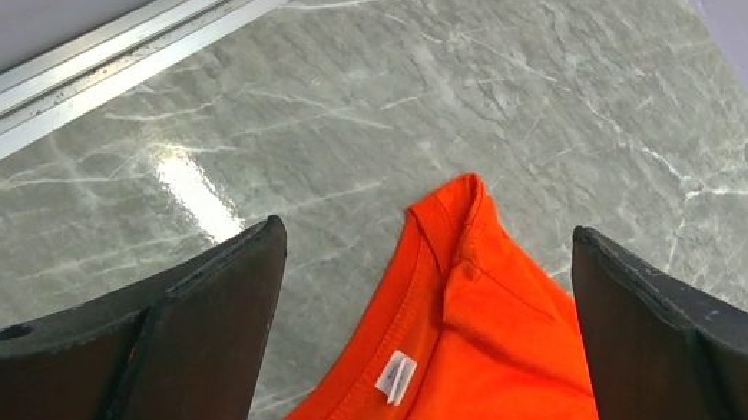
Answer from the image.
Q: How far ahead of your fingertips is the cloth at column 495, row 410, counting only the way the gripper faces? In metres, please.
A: approximately 0.032 metres
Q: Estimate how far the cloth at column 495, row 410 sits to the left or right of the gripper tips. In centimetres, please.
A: 3.6 centimetres to the right
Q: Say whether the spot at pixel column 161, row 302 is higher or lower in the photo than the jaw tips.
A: lower
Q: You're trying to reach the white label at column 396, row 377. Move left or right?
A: left
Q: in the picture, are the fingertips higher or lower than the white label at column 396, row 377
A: higher
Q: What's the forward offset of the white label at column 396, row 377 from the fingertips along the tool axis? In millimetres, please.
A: approximately 37 millimetres
